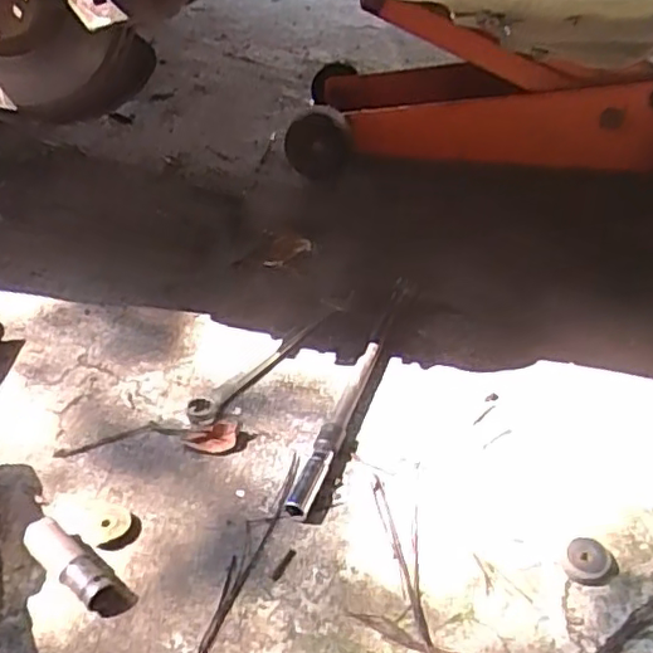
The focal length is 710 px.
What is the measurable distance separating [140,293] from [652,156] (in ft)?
2.28

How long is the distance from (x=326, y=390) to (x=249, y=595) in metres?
0.21

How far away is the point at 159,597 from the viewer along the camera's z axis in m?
0.50

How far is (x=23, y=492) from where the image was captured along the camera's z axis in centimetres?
58.3

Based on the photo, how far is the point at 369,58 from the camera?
1.53 m

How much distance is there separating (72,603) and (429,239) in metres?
0.58

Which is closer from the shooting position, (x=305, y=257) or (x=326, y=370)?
(x=326, y=370)

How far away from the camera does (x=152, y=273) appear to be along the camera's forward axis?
0.85 metres

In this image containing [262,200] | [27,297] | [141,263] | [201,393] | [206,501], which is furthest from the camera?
[262,200]

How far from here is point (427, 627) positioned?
0.47 metres

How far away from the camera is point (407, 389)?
0.67m

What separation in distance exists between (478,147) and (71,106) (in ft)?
1.90

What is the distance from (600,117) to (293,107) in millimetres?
520

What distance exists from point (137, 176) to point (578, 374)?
687 mm

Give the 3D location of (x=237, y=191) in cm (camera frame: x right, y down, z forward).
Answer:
(-12.6, -19.2, 102.4)

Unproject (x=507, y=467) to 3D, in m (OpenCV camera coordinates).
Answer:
(0.151, 0.117, 0.583)

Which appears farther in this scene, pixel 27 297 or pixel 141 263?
pixel 141 263

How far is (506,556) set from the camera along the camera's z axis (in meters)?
0.51

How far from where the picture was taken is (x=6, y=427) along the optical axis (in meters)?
0.64

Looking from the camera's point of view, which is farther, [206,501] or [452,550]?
[206,501]

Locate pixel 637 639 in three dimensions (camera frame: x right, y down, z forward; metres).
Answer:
(0.206, 0.207, 0.459)

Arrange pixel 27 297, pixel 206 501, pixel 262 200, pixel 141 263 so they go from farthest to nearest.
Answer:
pixel 262 200
pixel 141 263
pixel 27 297
pixel 206 501

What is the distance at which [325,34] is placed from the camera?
1583mm
